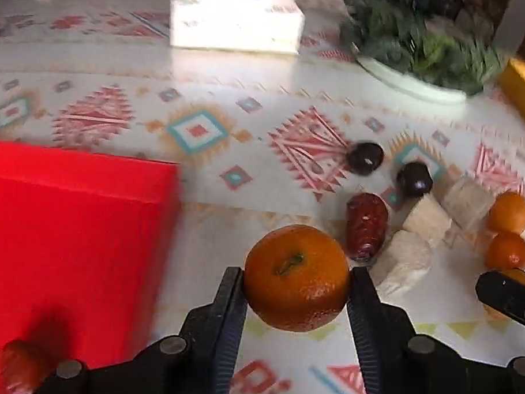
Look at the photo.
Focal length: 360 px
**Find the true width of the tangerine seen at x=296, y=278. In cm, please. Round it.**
3cm

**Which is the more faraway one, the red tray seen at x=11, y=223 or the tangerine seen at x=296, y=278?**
the red tray

